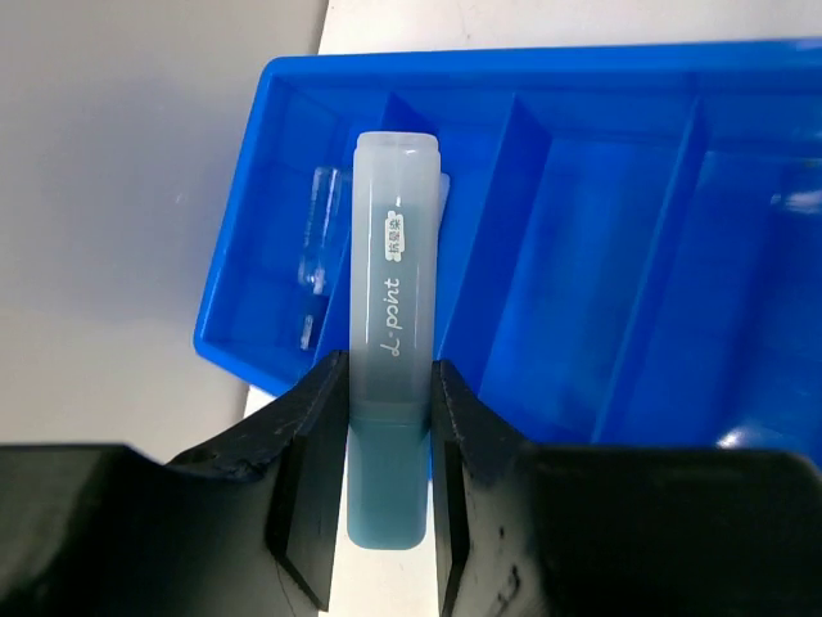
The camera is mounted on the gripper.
Tell me how long the frosted marker is, end to end. (Unit: cm) -> 11.2 cm.
Grasp planning: width of the frosted marker, in cm? -> 2.2 cm.
As seen in the photo, which lies farther from the camera: the blue tray or the frosted marker? -> The blue tray.
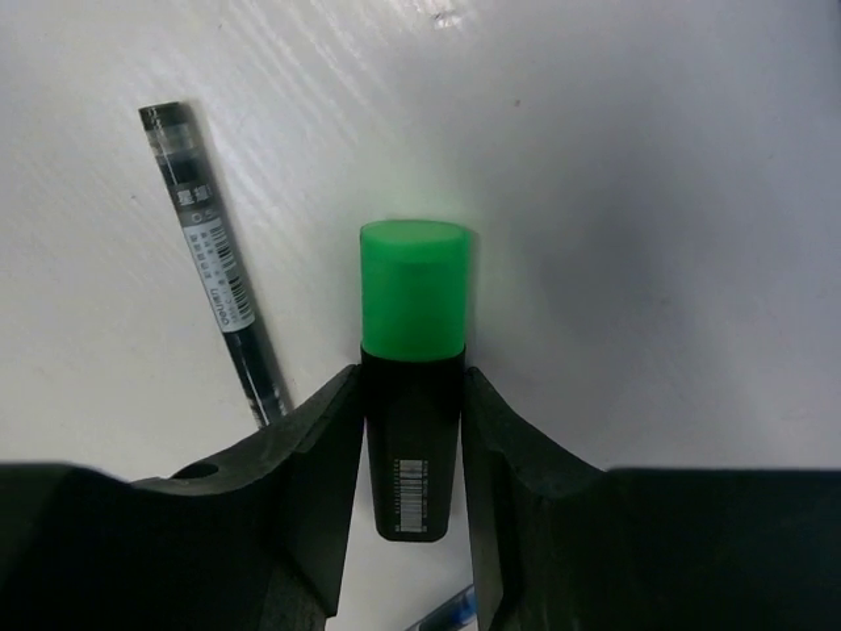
Grasp planning: width of the green-capped highlighter, in cm? -> 2.6 cm.
